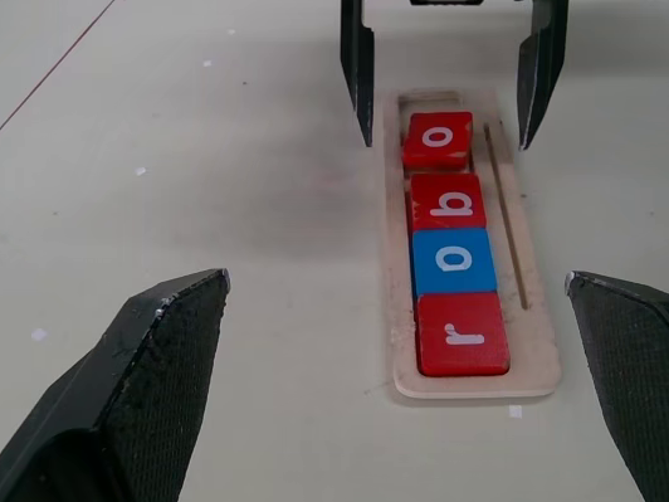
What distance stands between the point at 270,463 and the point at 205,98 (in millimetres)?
188

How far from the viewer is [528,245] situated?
19.3cm

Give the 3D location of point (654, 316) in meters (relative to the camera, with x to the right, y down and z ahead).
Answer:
(0.049, 0.010, 0.072)

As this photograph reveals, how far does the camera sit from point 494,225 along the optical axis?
20.0 centimetres

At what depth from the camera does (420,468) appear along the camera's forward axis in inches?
6.01

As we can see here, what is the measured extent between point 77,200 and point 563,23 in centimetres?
22.1

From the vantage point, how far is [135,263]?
0.665 feet

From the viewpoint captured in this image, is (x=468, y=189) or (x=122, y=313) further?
(x=468, y=189)

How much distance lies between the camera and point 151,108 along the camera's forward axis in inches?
10.23

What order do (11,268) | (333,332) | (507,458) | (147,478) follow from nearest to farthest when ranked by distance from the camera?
1. (147,478)
2. (507,458)
3. (333,332)
4. (11,268)

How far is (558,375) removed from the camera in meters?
0.164

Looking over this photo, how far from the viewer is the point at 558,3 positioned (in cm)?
18.4

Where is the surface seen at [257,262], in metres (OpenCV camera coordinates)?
(-0.031, 0.005, 0.199)

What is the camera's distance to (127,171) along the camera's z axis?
0.768 feet

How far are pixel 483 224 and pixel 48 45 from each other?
0.279 m

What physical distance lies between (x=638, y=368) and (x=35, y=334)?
196 mm

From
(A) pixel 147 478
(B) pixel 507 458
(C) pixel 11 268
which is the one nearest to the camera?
(A) pixel 147 478

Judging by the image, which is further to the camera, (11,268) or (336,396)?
(11,268)

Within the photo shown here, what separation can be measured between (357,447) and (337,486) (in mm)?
13

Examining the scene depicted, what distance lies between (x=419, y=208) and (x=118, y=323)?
5.92 inches

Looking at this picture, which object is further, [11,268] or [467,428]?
[11,268]

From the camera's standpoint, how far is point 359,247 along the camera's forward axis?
20.1cm

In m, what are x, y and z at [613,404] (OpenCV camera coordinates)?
(0.049, 0.027, 0.084)
